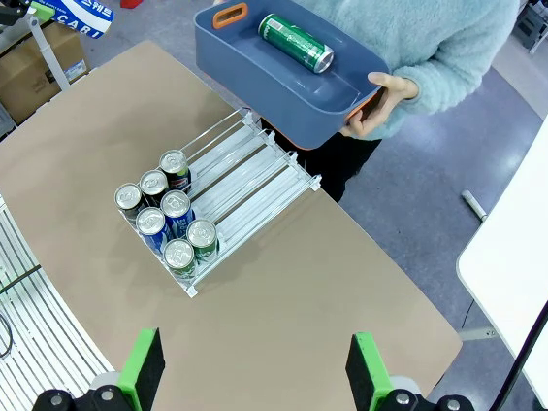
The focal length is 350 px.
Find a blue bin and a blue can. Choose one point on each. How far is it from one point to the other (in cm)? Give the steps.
Blue bin: at (309, 106), depth ≈ 44.3 cm
Blue can: at (176, 206), depth ≈ 59.7 cm
Offset in the image plane ≈ 24.1 cm
Depth offset = 59.7 - 44.3 = 15.4 cm
Total distance = √(offset in the image plane² + depth offset²) = √(24.1² + 15.4²) = 28.6 cm
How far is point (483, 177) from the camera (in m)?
1.903
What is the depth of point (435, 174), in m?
1.868
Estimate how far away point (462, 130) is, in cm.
198.7
